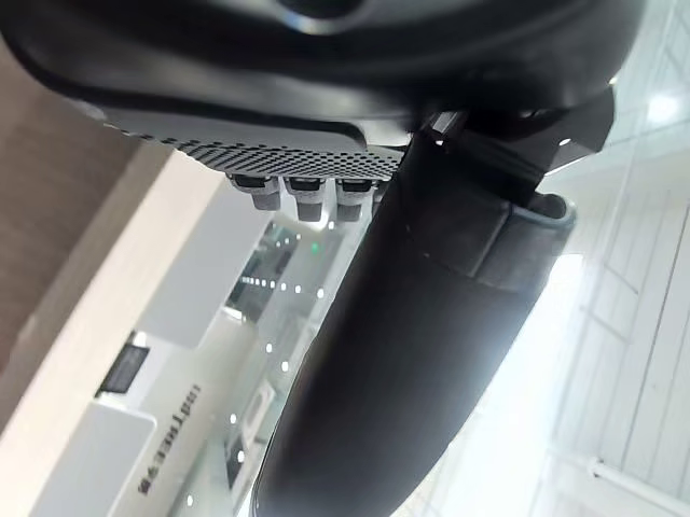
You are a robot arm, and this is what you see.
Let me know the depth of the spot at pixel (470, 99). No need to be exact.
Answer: 5 cm
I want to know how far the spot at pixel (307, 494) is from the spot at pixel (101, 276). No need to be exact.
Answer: 19 cm
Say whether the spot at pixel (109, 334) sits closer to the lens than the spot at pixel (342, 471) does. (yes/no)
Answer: No
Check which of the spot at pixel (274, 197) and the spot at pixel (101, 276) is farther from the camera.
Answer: The spot at pixel (101, 276)
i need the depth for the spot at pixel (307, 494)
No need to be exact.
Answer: 6 cm
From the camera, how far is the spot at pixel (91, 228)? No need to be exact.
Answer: 20 cm
